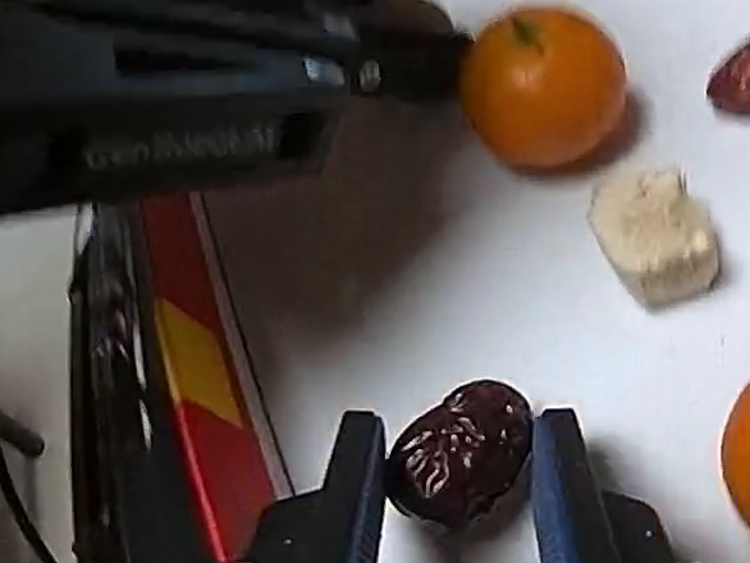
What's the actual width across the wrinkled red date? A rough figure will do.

approximately 2 centimetres

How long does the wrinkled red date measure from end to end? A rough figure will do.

approximately 3 centimetres

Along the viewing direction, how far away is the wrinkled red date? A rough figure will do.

approximately 12 centimetres

